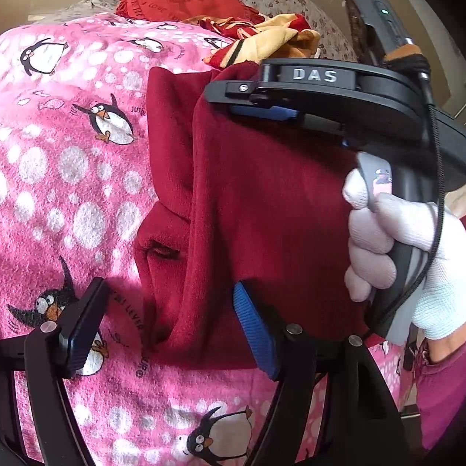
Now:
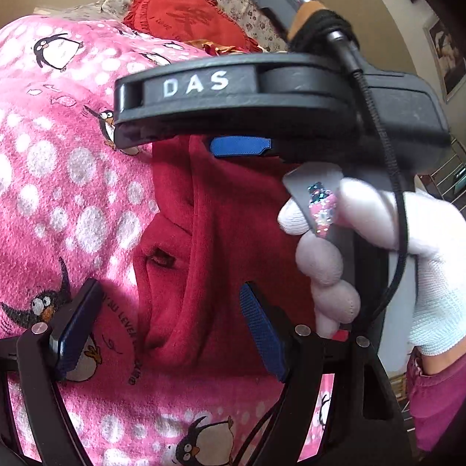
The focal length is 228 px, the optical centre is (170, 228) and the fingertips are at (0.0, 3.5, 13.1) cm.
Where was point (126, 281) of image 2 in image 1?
[131, 273]
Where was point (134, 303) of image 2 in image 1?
[140, 295]
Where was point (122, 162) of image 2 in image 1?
[116, 153]
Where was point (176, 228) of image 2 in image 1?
[174, 217]
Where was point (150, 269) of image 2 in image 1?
[151, 261]
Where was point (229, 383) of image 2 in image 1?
[245, 373]
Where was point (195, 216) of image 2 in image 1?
[194, 204]
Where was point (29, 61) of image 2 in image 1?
[18, 72]
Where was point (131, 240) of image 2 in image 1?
[133, 231]
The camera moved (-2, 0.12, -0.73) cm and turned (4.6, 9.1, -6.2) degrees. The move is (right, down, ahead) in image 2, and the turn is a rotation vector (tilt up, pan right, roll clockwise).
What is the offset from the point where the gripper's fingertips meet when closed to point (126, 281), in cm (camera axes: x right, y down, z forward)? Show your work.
In image 1: (131, 273)
Lens distortion: small
With the camera's turn undone = (131, 273) rotated by (-4.6, -9.1, 6.2) degrees = (85, 288)
Disparity in x = 85 − 126 = -41 px
Pixels from centre = 85 − 170 = -85 px
Depth = (focal length × move right − pixels from centre × move ahead) / disparity = (228 × (-2) − (-85) × (-0.73)) / (-41) = (-456 − 62.05) / (-41) = -518.05 / (-41) = 12.6 cm
Right of the camera = (x − centre x) × depth / focal length = (126 − 170) × 12.6 / 228 = -2.4 cm
Down from the camera = (y − centre y) × depth / focal length = (281 − 228) × 12.6 / 228 = 2.9 cm
From the fingertips = (right, down, depth) − fingertips = (-2.4, 2.9, 12.6) − (0.0, 3.5, 13.1) = (-2.4, -0.6, -0.5) cm
Would closing now pinch that exact spot? maybe
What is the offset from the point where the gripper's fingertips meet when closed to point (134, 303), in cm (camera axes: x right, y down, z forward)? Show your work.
In image 1: (140, 295)
Lens distortion: small
With the camera's turn undone = (140, 295) rotated by (-4.6, -9.1, 6.2) degrees = (92, 312)
Disparity in x = 92 − 134 = -42 px
Pixels from centre = 92 − 170 = -78 px
Depth = (focal length × move right − pixels from centre × move ahead) / disparity = (228 × (-2) − (-78) × (-0.73)) / (-42) = (-456 − 56.94) / (-42) = -512.94 / (-42) = 12.2 cm
Right of the camera ≈ -2.0 cm
Down from the camera ≈ 4.2 cm
From the fingertips = (right, down, depth) − fingertips = (-2.0, 4.2, 12.2) − (0.0, 3.5, 13.1) = (-2.0, 0.7, -0.9) cm
Would closing now pinch that exact spot? yes
